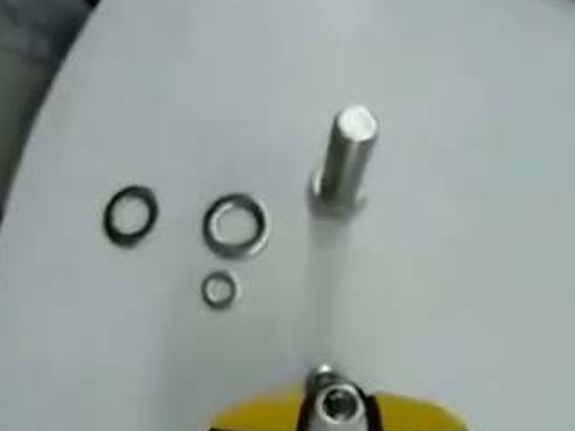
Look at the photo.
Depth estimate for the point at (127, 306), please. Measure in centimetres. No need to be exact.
18
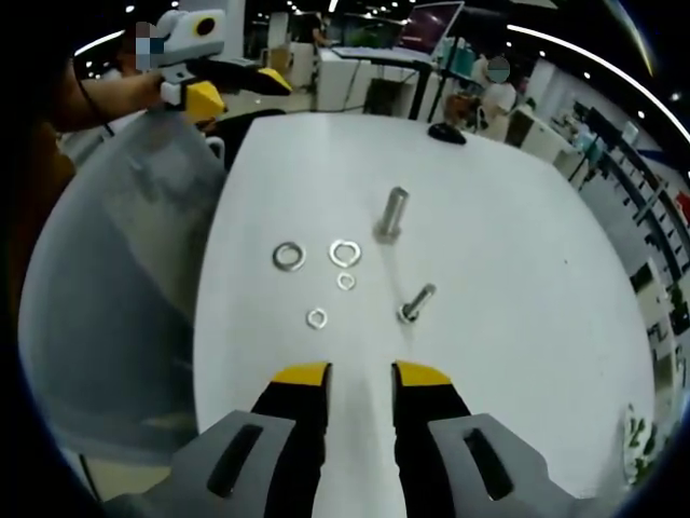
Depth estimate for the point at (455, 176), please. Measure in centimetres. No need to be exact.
38
